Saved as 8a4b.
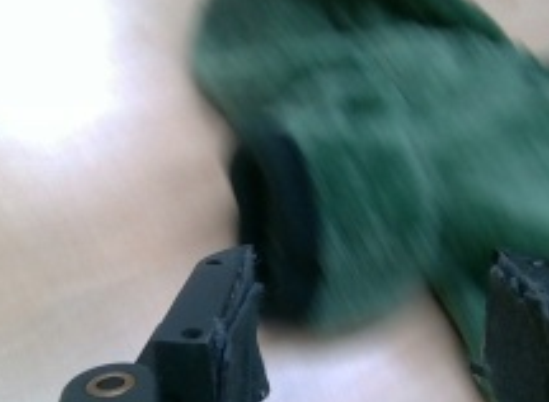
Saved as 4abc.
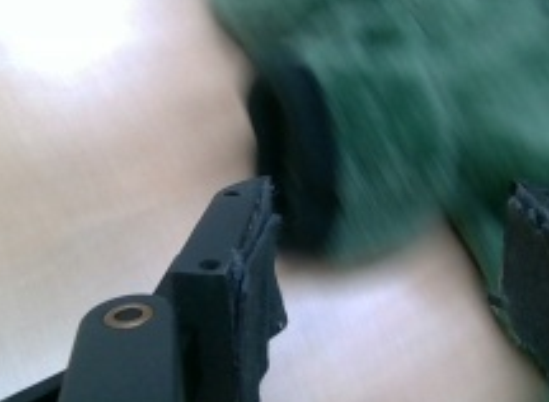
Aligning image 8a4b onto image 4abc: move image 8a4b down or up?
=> Up.
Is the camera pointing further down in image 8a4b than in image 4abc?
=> No.
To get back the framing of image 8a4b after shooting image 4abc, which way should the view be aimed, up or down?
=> Up.
